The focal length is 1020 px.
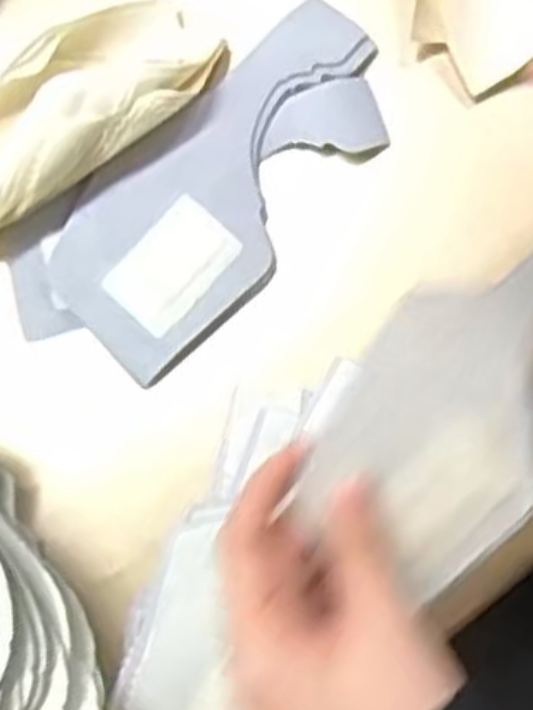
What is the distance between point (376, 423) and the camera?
367 millimetres

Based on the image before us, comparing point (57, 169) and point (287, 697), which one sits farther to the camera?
point (57, 169)

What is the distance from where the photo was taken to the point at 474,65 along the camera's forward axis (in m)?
0.45

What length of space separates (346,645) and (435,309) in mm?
123

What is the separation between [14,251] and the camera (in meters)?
0.47

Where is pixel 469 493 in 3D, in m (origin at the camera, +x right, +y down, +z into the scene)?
(0.075, 0.051, 0.376)

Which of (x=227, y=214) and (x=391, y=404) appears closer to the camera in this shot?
(x=391, y=404)

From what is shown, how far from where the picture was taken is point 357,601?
1.128 ft

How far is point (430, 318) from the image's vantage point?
37.7 cm

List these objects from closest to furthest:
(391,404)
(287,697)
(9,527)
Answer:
1. (287,697)
2. (391,404)
3. (9,527)

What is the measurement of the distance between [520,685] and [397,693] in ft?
0.82

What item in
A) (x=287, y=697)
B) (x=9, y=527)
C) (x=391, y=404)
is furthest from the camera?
(x=9, y=527)

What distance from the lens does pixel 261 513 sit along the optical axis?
0.35m

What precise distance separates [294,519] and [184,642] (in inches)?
3.69

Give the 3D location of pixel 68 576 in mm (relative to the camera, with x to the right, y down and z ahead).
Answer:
(-81, 91, 452)

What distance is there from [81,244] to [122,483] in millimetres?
106

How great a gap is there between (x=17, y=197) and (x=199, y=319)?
0.300 feet

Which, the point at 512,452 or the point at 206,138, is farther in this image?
the point at 206,138

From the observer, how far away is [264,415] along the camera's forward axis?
44.8 centimetres

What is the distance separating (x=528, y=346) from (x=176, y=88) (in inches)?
7.33

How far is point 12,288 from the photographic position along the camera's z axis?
472mm

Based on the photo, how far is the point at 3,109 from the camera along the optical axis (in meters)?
0.46

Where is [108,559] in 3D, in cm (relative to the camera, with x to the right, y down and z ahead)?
(-6.5, 8.4, 45.0)
